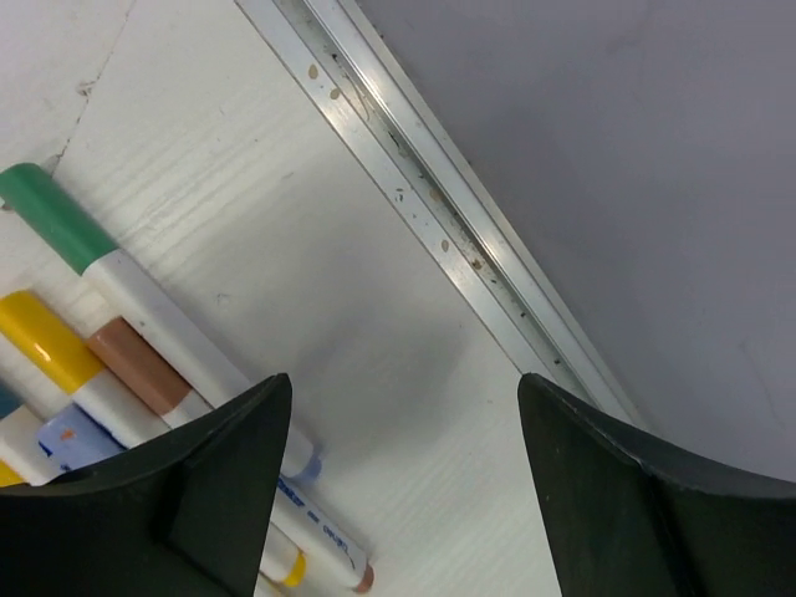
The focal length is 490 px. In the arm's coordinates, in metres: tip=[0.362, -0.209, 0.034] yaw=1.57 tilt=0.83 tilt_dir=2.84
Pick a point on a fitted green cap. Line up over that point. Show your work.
Fitted green cap: at (34, 195)
Going straight down, the gripper lands at: (383, 351)
Gap right in the picture ≈ -0.098 m
Gap up in the picture ≈ 0.049 m
Picture right, in the arm's axes = (cos(yaw), sin(yaw)) = (cos(1.57), sin(1.57)) = (0.001, 1.000)
Picture up, in the arm's axes = (-sin(yaw), cos(yaw)) = (-1.000, 0.001)
Move = gap right × picture right + gap up × picture up = -0.098 × (0.001, 1.000) + 0.049 × (-1.000, 0.001) = (-0.049, -0.098) m
Target = tip + move = (0.362, -0.209) + (-0.049, -0.098) = (0.313, -0.307) m
Distance to move = √((-0.049)² + (-0.098)²) = 0.110 m
Lined up already (within 0.02 m)? 0.110 ≥ 0.02, so no
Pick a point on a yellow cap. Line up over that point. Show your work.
Yellow cap: at (31, 326)
Going straight down, the gripper lands at: (383, 351)
Gap right in the picture ≈ -0.100 m
Gap up in the picture ≈ 0.014 m
Picture right, in the arm's axes = (cos(yaw), sin(yaw)) = (cos(1.57), sin(1.57)) = (0.001, 1.000)
Picture up, in the arm's axes = (-sin(yaw), cos(yaw)) = (-1.000, 0.001)
Move = gap right × picture right + gap up × picture up = -0.100 × (0.001, 1.000) + 0.014 × (-1.000, 0.001) = (-0.014, -0.100) m
Target = tip + move = (0.362, -0.209) + (-0.014, -0.100) = (0.348, -0.309) m
Distance to move = √((-0.014)² + (-0.100)²) = 0.101 m
Lined up already (within 0.02 m)? 0.101 ≥ 0.02, so no
